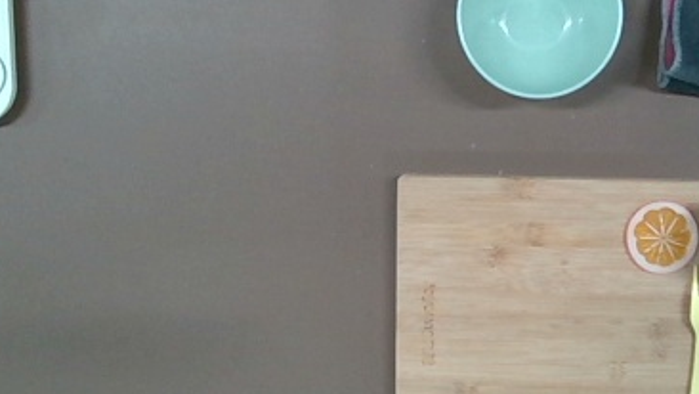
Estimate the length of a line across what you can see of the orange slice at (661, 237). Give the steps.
Real size ~ 5.7 cm
Endpoints: (661, 201), (661, 272)
Apparent size = 272 - 201 = 71 px
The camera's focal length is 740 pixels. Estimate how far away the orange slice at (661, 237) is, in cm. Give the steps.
Distance from the camera = focal length * real size / apparent size = 740 * 5.7 / 71 = 59.4 cm
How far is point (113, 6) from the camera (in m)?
0.605
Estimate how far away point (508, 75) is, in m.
0.566
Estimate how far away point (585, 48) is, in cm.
56.2
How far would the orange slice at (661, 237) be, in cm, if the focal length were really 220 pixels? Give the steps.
Distance from the camera = focal length * real size / apparent size = 220 * 5.7 / 71 = 17.7 cm
